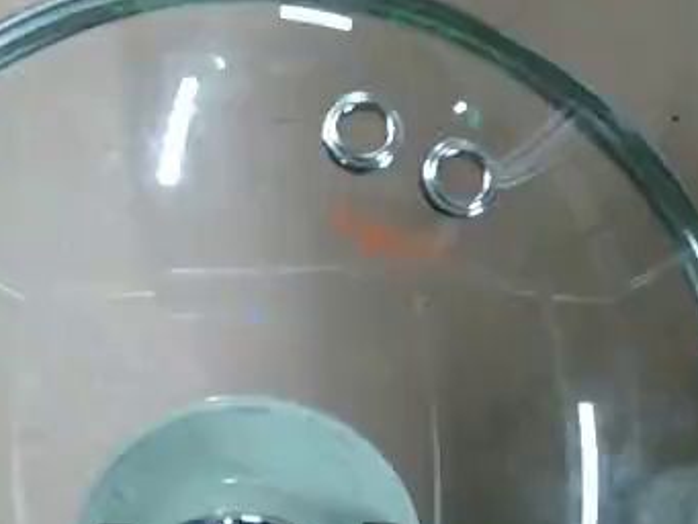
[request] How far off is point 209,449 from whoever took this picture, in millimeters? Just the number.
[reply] 145
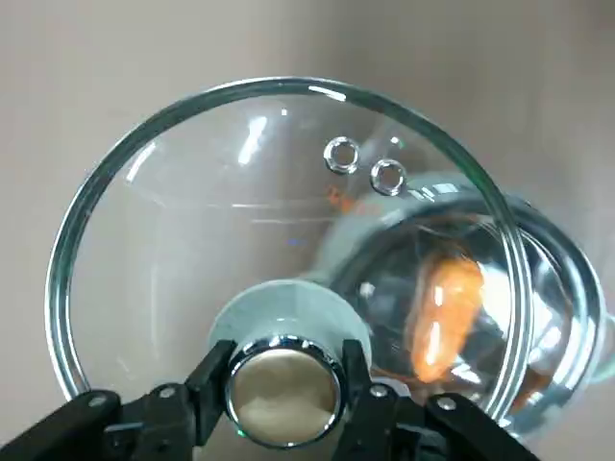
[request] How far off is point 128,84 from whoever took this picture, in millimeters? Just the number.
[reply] 402
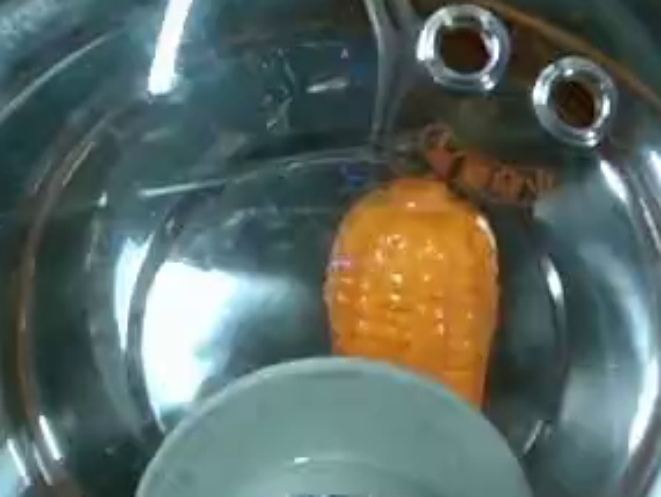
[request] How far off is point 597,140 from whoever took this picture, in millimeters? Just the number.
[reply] 218
